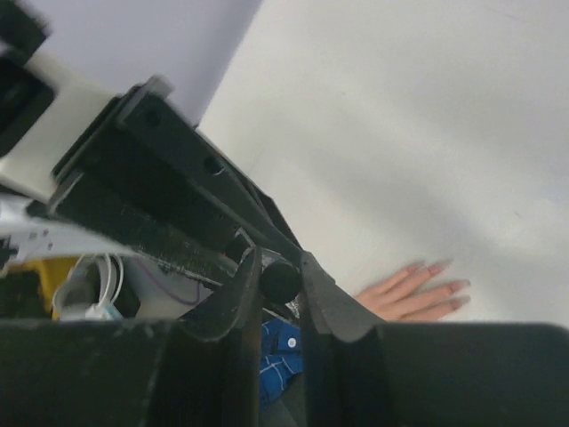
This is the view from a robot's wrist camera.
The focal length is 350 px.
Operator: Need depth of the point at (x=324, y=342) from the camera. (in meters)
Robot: about 0.056 m
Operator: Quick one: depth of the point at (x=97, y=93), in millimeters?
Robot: about 155 mm
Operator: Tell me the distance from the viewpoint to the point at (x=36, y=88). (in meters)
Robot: about 0.141 m
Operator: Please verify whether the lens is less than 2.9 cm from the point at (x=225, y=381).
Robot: no
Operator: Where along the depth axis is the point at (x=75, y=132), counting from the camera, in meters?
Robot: about 0.154 m
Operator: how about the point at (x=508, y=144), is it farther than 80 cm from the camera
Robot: no
